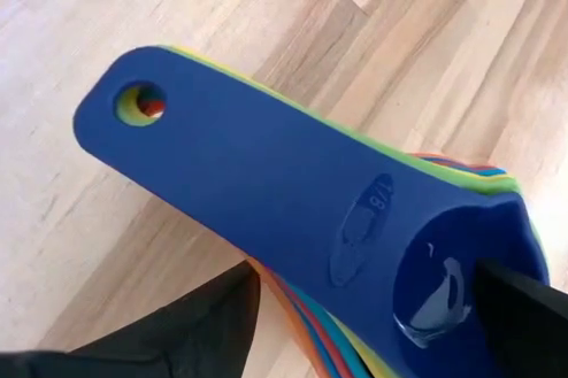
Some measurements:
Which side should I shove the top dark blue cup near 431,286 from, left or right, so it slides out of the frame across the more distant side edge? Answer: Right
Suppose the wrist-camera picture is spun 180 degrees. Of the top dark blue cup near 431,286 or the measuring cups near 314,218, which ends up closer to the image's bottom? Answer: The measuring cups
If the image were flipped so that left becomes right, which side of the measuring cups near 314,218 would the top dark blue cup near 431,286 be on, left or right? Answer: Left
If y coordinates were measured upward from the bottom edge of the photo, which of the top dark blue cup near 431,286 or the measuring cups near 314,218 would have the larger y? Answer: The measuring cups
